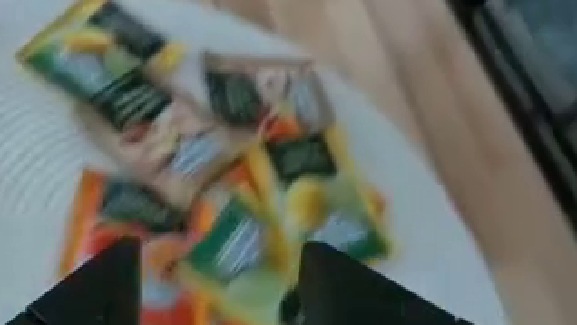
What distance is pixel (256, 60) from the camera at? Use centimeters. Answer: I'd estimate 36.2cm.
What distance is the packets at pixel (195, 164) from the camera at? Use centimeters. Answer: I'd estimate 29.2cm.
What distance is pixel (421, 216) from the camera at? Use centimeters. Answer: I'd estimate 35.4cm.
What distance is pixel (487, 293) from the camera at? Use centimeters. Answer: I'd estimate 34.4cm.
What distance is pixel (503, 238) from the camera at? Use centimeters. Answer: I'd estimate 38.0cm.
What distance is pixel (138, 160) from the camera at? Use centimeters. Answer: I'd estimate 27.8cm.
